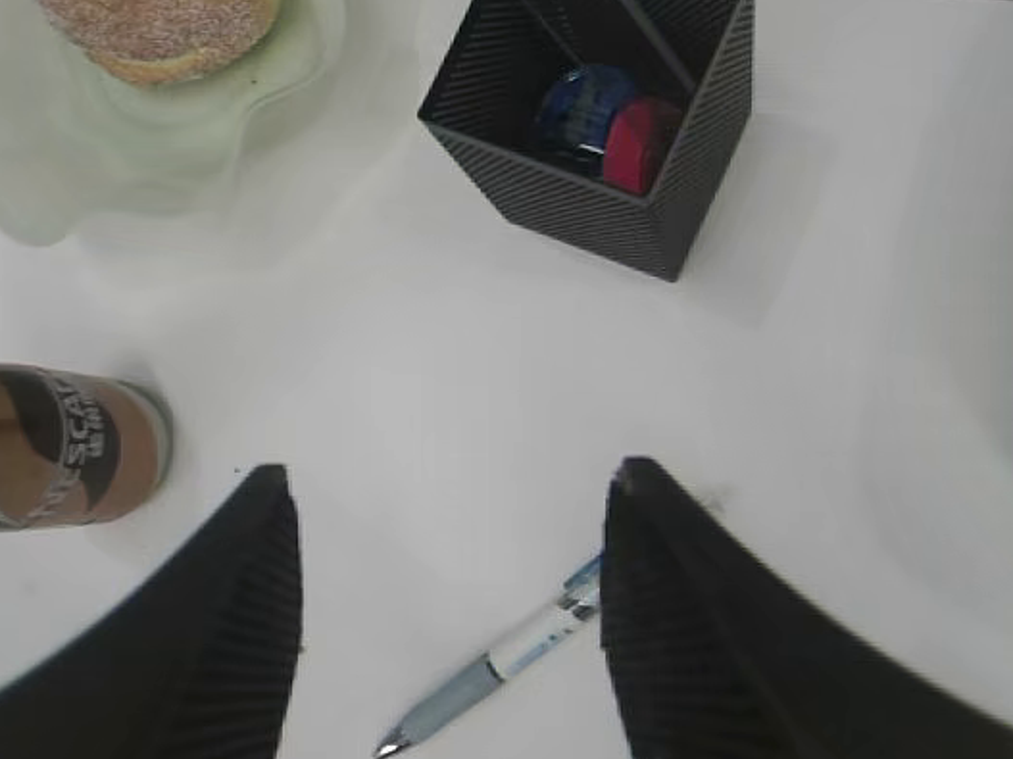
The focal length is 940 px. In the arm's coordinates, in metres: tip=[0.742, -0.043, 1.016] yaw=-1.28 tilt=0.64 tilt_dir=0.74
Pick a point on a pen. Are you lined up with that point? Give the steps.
Pen: at (575, 606)
Spot straight below the gripper: (631, 443)
Offset right in the image: about -0.021 m
Offset up in the image: about -0.056 m
Image right, in the arm's axes = (cos(yaw), sin(yaw)) = (cos(-1.28), sin(-1.28)) = (0.287, -0.958)
Image up, in the arm's axes = (-sin(yaw), cos(yaw)) = (0.958, 0.287)
Move = offset right * image right + offset up * image up = -0.021 * (0.287, -0.958) + (-0.056) * (0.958, 0.287) = (-0.060, 0.004) m
Goal = tip + move = (0.742, -0.043) + (-0.060, 0.004) = (0.682, -0.039) m
Length of the move = sqrt((-0.060)^2 + 0.004^2) = 0.060 m
Lined up (within 0.02 m)? 0.060 >= 0.02, so no
